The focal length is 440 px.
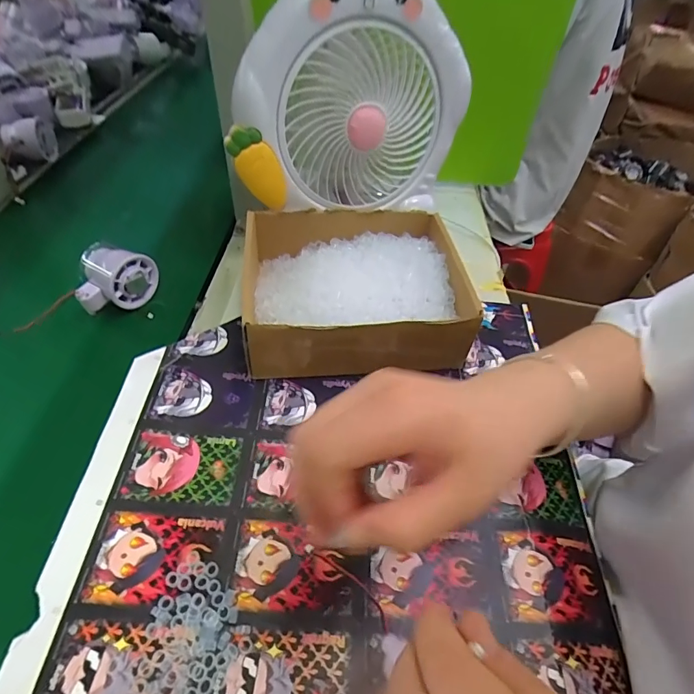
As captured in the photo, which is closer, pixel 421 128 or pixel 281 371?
pixel 281 371

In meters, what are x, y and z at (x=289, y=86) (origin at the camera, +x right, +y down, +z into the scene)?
(-0.056, -0.253, 0.427)

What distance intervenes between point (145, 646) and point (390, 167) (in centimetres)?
49.0

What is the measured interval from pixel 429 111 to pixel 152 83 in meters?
0.745

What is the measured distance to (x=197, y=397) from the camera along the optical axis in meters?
0.383

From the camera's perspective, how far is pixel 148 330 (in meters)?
0.505

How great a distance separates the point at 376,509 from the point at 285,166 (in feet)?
1.285

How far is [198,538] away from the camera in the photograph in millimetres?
309

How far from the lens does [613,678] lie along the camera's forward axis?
276 millimetres

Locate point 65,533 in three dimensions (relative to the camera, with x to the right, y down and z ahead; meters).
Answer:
(-0.195, 0.129, 0.305)

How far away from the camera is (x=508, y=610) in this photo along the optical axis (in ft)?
0.950

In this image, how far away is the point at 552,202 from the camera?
1.082 meters

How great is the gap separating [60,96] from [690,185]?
1.740 m

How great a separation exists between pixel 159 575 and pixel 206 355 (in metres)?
0.189

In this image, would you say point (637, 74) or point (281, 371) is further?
point (637, 74)

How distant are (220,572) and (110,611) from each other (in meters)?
0.068

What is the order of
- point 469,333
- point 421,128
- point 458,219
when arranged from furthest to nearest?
point 458,219
point 421,128
point 469,333

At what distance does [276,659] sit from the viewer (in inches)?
10.48

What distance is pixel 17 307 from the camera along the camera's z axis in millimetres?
628

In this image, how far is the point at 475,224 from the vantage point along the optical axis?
1.945 feet

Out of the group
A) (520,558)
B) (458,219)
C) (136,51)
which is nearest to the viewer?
(520,558)

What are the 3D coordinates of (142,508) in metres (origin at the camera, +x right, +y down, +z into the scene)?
(-0.148, 0.117, 0.318)
